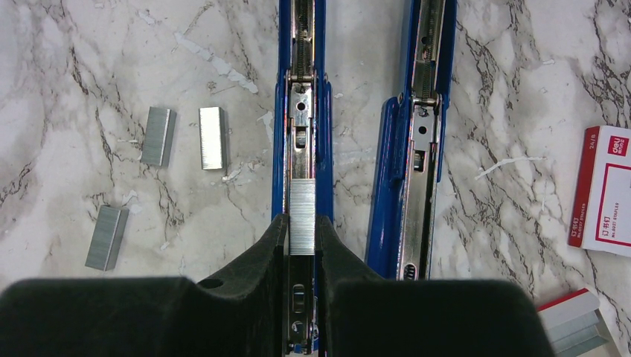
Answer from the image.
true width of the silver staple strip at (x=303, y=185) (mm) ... 11
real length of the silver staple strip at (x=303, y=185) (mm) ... 34
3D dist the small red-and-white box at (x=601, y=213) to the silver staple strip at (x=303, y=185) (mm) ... 163
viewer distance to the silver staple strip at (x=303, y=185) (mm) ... 149
